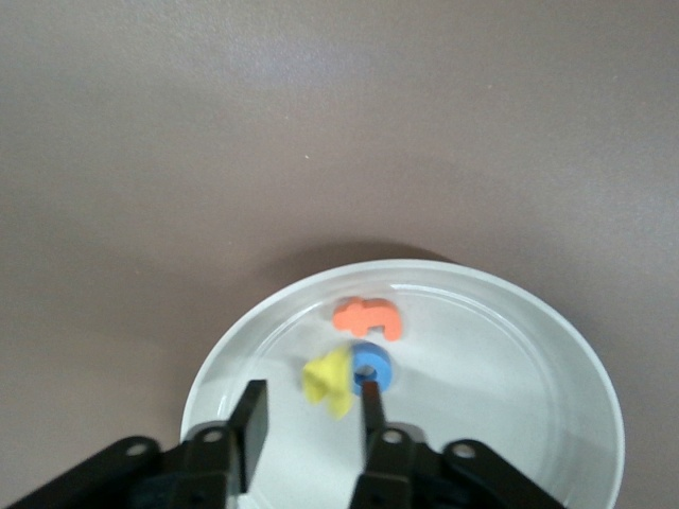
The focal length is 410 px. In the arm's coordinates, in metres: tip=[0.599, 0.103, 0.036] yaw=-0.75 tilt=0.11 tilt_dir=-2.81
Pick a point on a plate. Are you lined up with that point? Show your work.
Plate: pixel (493, 368)
Going straight down, the gripper lands at: (322, 368)
Gap right in the image: about 0.081 m
Gap up in the image: about -0.001 m
Image right, in the arm's axes = (cos(yaw), sin(yaw)) = (cos(-0.75), sin(-0.75)) = (0.732, -0.682)
Image up, in the arm's axes = (-sin(yaw), cos(yaw)) = (0.682, 0.732)
Move = gap right * image right + gap up * image up = 0.081 * (0.732, -0.682) + (-0.001) * (0.682, 0.732) = (0.059, -0.056) m
Goal = tip + move = (0.599, 0.103) + (0.059, -0.056) = (0.658, 0.047) m
Distance to move = sqrt(0.059^2 + (-0.056)^2) = 0.081 m
Lined up (within 0.02 m)? 0.081 >= 0.02, so no
